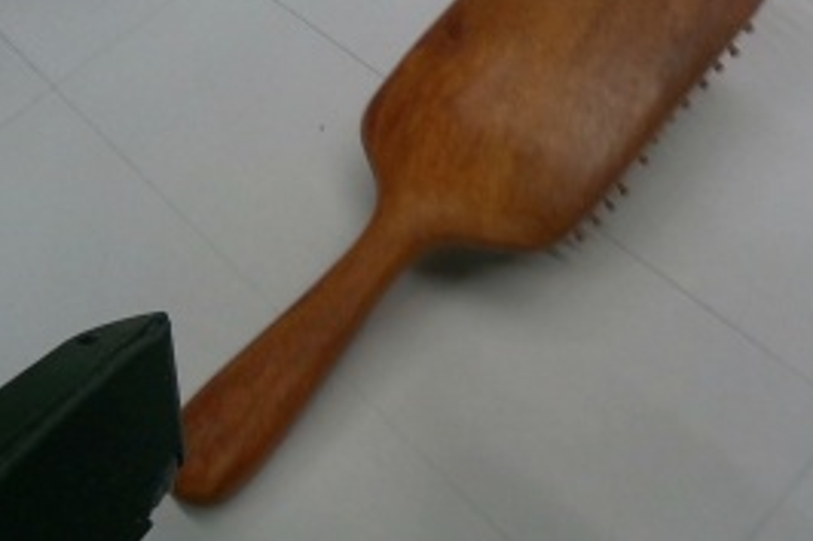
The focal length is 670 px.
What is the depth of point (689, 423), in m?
0.192
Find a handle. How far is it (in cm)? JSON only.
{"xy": [255, 395], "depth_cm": 18.9}
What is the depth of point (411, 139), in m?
0.197
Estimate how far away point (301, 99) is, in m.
0.259
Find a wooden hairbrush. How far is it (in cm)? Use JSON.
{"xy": [521, 108], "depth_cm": 19.0}
